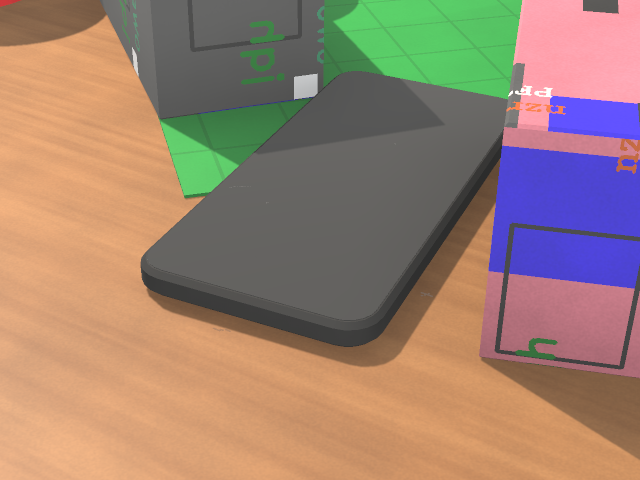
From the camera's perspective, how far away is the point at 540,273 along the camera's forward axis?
0.262m

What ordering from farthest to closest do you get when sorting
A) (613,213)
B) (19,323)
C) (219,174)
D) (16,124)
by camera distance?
(16,124), (219,174), (19,323), (613,213)

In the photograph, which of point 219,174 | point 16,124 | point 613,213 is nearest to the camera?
point 613,213

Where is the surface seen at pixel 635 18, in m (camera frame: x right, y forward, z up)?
(0.086, 0.298, 0.060)

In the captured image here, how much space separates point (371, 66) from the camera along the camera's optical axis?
43.1cm

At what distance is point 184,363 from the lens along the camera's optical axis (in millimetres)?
277

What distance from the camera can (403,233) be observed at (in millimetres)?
312

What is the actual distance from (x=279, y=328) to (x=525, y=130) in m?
0.085

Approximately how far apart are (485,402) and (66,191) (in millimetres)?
157

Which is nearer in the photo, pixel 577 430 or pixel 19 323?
pixel 577 430

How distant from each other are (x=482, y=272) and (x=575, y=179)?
70 mm

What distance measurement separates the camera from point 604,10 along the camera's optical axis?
303 millimetres

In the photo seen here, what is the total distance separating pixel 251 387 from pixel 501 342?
0.209ft

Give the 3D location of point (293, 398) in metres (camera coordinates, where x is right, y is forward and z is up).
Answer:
(-0.006, 0.266, -0.039)

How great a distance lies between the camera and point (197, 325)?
0.291 metres

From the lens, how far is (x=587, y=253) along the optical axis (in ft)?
0.842

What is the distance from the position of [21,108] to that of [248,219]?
12.7 centimetres

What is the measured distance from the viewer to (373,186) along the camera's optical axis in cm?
33.5

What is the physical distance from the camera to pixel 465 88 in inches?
16.32

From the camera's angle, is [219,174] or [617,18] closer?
[617,18]

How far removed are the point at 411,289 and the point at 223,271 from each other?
52 millimetres

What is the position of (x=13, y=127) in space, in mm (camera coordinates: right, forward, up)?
(-109, 387, 40)
